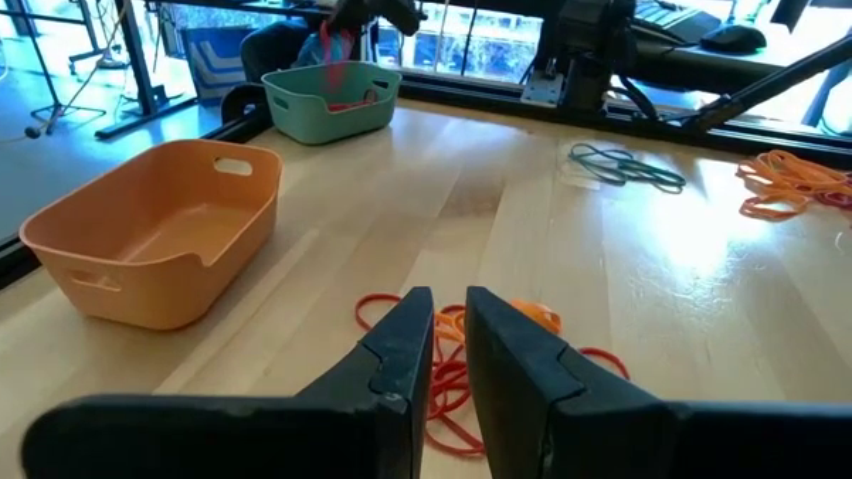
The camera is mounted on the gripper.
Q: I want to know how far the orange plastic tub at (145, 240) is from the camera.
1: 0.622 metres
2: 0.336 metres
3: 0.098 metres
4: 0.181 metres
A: 2
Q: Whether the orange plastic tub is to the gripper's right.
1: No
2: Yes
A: 1
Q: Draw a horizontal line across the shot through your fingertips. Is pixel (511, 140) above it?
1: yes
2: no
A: 1
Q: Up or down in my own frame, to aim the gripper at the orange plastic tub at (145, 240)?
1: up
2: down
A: 2
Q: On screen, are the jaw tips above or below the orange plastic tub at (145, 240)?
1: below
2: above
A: 1
